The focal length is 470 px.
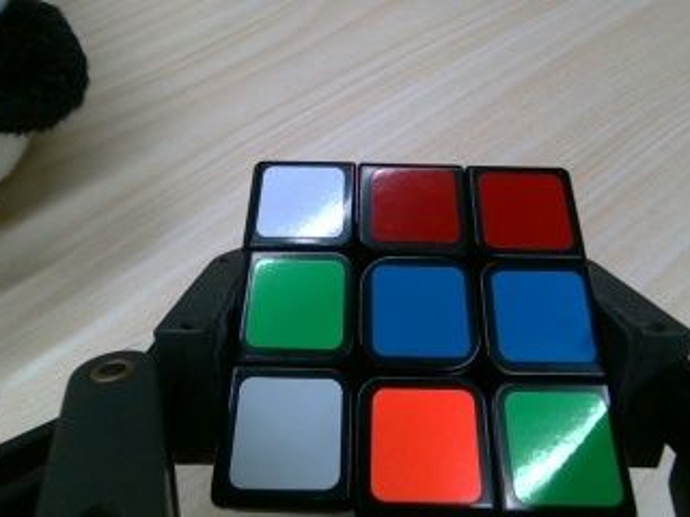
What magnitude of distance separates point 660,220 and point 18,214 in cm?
20.2

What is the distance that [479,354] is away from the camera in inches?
2.59

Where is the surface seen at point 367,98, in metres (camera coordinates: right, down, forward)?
(0.008, -0.058, 0.168)

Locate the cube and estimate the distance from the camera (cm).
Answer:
(419, 328), 6.6 cm

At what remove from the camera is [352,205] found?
2.94 inches

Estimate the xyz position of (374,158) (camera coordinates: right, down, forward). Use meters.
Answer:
(0.010, -0.033, 0.156)

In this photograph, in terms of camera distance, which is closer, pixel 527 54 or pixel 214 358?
pixel 214 358

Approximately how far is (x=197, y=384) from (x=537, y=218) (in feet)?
0.186

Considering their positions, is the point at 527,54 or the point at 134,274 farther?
the point at 527,54

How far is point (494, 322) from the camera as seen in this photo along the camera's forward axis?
6.6 centimetres

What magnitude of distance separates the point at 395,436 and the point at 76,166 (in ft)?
0.476

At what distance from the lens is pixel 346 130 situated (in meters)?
0.162

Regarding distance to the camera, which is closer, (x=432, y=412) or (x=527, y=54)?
(x=432, y=412)

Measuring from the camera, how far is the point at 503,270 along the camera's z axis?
0.069 meters

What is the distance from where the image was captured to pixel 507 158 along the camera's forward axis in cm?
15.6

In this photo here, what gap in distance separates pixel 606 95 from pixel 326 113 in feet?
0.338

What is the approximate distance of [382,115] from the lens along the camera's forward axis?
16.4 cm

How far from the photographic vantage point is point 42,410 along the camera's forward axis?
0.122 m
